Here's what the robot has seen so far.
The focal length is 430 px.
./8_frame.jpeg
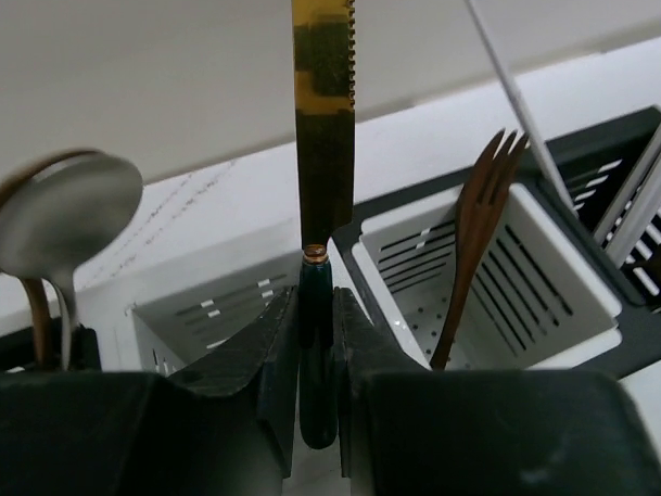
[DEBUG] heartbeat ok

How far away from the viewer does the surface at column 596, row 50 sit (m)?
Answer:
0.448m
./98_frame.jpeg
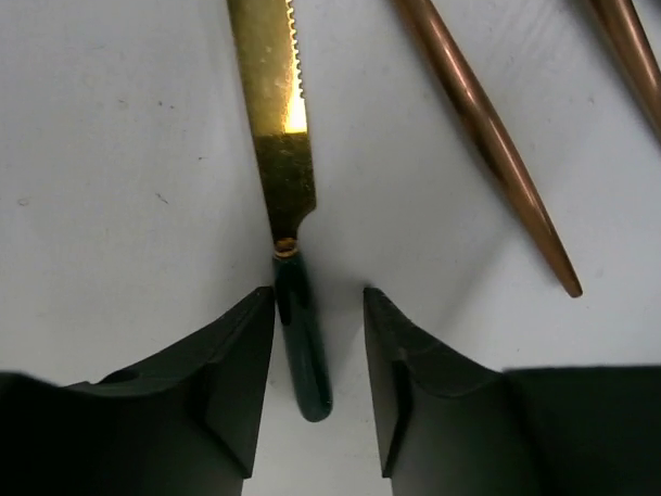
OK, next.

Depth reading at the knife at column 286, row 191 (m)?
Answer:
0.126m
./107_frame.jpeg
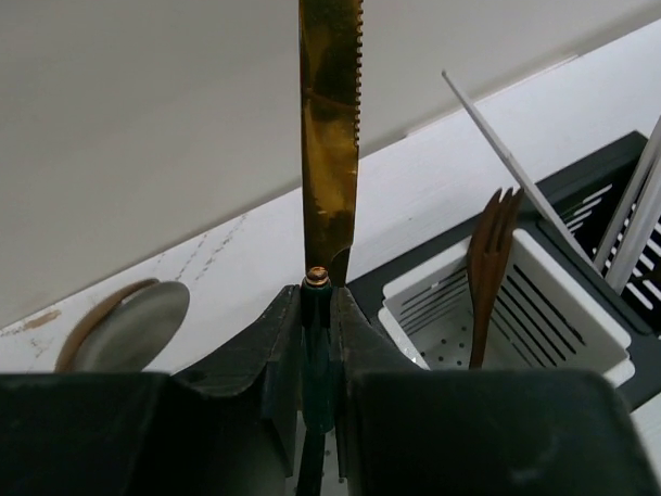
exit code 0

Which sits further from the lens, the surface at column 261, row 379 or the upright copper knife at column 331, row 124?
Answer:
the upright copper knife at column 331, row 124
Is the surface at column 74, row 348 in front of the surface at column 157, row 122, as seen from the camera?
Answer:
yes
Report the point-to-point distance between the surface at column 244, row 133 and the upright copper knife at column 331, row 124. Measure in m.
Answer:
0.228m
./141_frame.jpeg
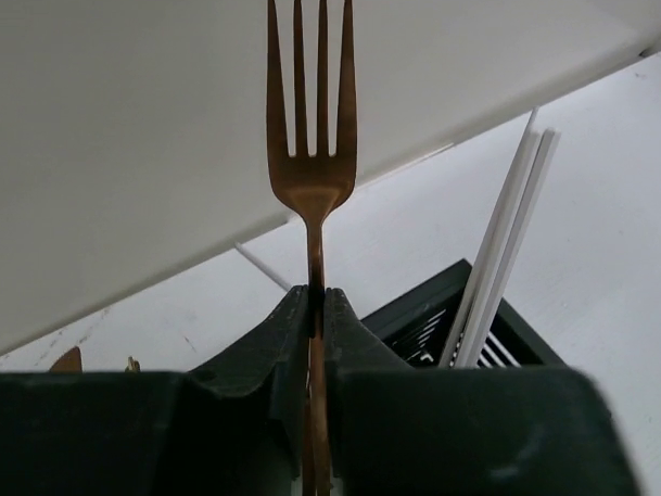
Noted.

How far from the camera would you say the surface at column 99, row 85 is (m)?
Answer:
0.229m
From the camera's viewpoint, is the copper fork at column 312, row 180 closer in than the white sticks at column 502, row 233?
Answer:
yes
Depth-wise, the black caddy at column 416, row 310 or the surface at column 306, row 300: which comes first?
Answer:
the surface at column 306, row 300
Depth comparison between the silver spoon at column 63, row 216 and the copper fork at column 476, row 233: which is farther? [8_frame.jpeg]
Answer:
the copper fork
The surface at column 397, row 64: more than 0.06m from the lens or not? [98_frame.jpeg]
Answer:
yes
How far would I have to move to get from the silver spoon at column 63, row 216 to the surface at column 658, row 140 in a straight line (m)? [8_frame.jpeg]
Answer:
0.258m
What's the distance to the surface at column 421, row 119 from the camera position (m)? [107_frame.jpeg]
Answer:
0.427m
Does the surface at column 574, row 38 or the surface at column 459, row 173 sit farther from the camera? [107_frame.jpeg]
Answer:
the surface at column 574, row 38
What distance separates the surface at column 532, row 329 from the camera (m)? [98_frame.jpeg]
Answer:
0.152m
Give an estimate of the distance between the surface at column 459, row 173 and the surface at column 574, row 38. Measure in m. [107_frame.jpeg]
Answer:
0.222m
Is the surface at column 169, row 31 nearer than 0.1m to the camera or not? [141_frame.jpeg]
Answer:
no
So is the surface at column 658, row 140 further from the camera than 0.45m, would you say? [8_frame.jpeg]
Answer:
no
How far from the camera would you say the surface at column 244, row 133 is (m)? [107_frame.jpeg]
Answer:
0.323m
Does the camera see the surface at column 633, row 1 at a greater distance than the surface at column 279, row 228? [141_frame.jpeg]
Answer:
yes
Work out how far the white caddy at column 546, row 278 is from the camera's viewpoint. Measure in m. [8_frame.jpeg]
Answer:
0.190m
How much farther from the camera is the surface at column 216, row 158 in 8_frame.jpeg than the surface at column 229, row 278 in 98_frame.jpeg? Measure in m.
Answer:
0.220m
